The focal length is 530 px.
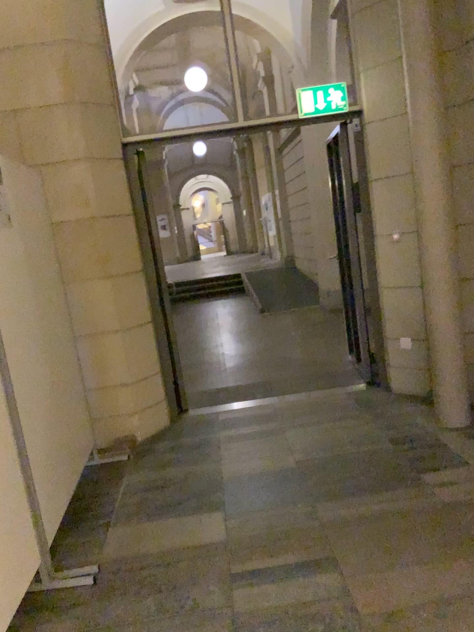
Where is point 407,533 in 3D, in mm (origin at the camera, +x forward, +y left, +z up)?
(2316, -754, -985)

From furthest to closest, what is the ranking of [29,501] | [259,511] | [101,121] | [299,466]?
[101,121] → [299,466] → [259,511] → [29,501]

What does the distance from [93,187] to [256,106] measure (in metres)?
1.40

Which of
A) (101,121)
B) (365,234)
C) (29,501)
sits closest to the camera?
(29,501)

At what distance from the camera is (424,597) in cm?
193

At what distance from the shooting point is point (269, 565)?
2.22 meters

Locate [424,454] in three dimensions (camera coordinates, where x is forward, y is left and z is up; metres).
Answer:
(3.02, -1.08, -0.83)

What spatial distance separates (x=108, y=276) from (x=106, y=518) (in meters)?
1.64

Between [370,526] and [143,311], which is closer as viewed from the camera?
[370,526]

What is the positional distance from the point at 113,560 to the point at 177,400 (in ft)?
6.60

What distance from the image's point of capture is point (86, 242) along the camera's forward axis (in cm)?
366

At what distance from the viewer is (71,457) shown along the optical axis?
2979 millimetres

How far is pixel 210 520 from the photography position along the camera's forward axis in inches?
104

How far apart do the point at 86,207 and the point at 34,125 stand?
63 centimetres

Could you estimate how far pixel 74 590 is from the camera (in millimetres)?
2236

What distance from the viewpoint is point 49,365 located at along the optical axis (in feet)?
9.11

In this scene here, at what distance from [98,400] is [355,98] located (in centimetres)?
293

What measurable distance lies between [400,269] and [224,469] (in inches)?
75.8

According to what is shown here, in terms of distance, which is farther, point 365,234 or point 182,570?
point 365,234

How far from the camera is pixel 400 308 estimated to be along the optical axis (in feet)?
13.0

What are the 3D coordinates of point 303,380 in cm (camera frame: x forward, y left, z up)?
(470, -60, -63)

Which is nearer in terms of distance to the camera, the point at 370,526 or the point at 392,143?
the point at 370,526

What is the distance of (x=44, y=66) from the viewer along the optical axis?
3.50 metres
